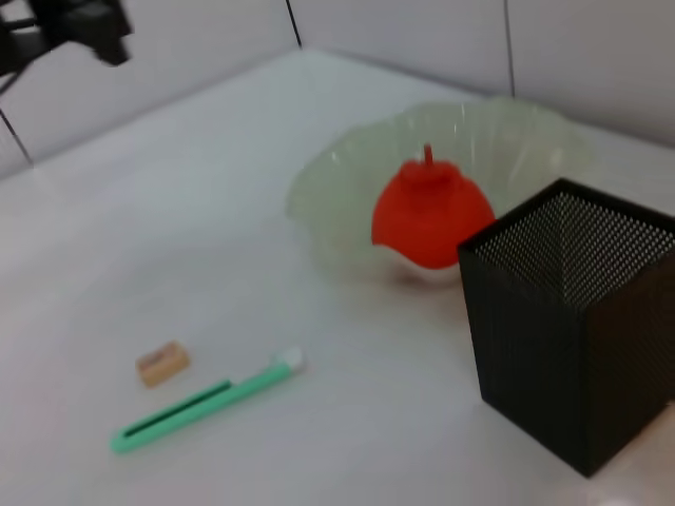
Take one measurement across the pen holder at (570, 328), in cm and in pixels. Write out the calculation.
True size: about 13.6 cm
Edge pixels: (566, 180), (566, 462)
Apparent size = 462 - 180 = 282 px
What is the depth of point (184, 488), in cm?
35.8
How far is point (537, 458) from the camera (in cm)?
32.2
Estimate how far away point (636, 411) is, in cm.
30.4
